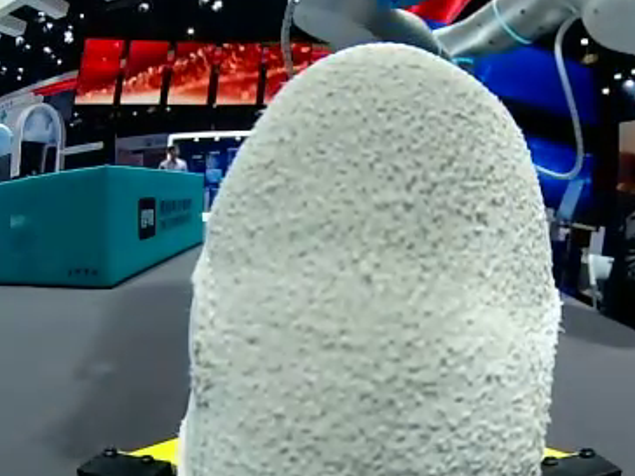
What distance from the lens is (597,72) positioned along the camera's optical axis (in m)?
3.18

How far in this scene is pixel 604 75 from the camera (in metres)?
3.13

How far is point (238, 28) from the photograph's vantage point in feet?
15.71

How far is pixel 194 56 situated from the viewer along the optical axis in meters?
4.72

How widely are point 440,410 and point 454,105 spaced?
0.05 m

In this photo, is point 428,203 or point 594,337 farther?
point 594,337

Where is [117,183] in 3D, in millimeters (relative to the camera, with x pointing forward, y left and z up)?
(389, 235, 72)

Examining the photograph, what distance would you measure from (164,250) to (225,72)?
5086 millimetres

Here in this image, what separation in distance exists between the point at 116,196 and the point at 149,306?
0.484ft

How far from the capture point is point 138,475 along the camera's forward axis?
0.06m

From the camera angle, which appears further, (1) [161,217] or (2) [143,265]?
(1) [161,217]

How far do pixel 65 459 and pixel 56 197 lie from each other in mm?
354

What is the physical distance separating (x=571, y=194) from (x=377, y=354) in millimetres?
2805

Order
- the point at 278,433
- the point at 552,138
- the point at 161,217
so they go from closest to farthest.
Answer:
the point at 278,433
the point at 161,217
the point at 552,138

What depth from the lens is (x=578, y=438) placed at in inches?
5.26

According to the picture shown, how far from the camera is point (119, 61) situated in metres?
4.42

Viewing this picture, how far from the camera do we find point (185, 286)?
1.344 ft

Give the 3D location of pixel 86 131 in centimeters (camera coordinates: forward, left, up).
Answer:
(441.1, 332.1, 166.0)

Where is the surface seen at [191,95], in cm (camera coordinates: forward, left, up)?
(478.3, 181.4, 207.5)

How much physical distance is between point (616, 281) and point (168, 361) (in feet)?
5.00

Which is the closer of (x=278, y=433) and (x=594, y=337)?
(x=278, y=433)

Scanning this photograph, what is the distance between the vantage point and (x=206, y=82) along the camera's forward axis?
4.82 m

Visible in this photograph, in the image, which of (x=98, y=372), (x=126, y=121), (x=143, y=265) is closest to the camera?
(x=98, y=372)
